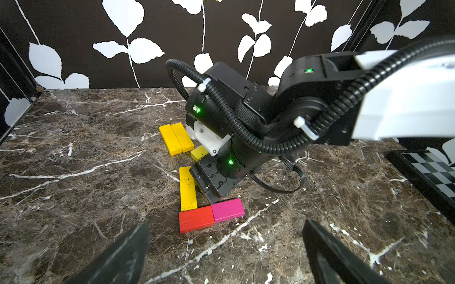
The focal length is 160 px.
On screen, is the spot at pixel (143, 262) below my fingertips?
yes
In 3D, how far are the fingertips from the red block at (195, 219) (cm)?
20.9 centimeters
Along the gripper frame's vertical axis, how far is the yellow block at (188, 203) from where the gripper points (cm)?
down 14.9 centimeters
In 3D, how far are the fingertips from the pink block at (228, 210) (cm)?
21.8 centimeters
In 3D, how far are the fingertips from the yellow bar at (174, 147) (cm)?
31.2 centimeters
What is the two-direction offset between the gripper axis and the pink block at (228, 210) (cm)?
right 0.9 centimeters and down 16.1 centimeters
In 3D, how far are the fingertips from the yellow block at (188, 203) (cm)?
22.2 centimeters
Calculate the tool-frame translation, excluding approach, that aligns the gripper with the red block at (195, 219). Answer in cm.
left 5.0 centimeters and down 15.9 centimeters
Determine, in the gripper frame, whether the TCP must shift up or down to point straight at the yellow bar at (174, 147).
down
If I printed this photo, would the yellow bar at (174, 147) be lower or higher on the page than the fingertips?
higher
